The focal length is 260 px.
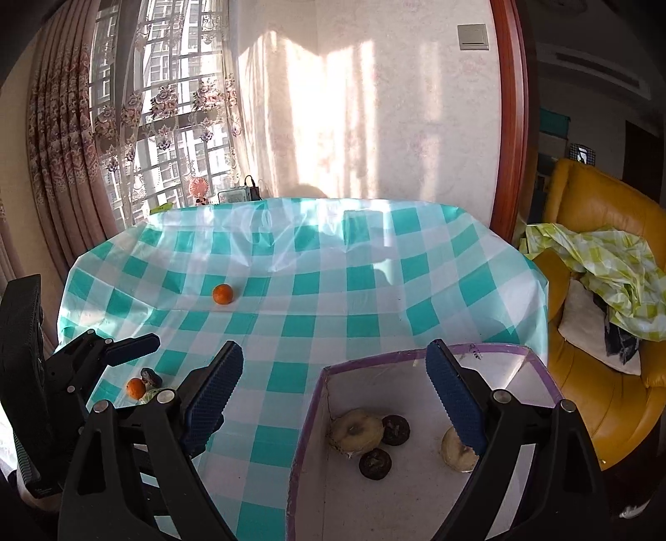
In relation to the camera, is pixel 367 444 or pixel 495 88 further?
pixel 495 88

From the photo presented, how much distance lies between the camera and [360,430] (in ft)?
0.807

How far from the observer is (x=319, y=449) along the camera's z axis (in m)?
0.208

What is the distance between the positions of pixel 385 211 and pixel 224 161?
48.40 inches

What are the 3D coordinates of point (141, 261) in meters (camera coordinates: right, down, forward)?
(-0.478, -0.035, 0.502)

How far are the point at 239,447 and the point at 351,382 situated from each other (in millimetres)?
173

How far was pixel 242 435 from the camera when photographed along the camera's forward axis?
0.271 meters

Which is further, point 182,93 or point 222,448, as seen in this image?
point 182,93

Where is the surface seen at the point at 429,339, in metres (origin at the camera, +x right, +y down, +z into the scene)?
(0.154, 0.103, 0.387)

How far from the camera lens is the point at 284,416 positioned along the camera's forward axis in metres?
0.299

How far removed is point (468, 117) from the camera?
1.718ft

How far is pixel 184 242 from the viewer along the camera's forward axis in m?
0.579

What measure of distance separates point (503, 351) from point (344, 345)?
244 mm

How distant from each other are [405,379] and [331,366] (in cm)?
9.1

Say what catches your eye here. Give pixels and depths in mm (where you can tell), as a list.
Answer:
- yellow armchair [603, 374]
- small dark fruit [150, 376]: 300 mm
- table [374, 291]: 490 mm

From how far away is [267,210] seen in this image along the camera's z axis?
1.841 feet

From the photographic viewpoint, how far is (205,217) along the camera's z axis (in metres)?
0.576

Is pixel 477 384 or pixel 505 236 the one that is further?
pixel 505 236
